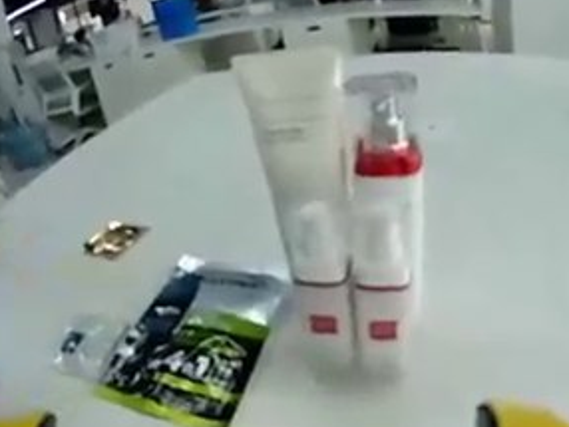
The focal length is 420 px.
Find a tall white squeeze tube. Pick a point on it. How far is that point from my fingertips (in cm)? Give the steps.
Where the fingertips would meet: at (299, 399), depth ≈ 12.8 cm
Tall white squeeze tube: at (293, 88), depth ≈ 21.1 cm
Ahead = object depth − fingertip depth = 21.1 − 12.8 = 8.3 cm
Right of the fingertips ≈ 0.4 cm
Down from the fingertips ≈ -13.0 cm
Distance = √(ahead² + right² + down²) = √(8.3² + 0.4² + (-13.0)²) = 15.4 cm
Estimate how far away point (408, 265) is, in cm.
19.5
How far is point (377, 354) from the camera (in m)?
0.22
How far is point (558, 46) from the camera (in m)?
1.95
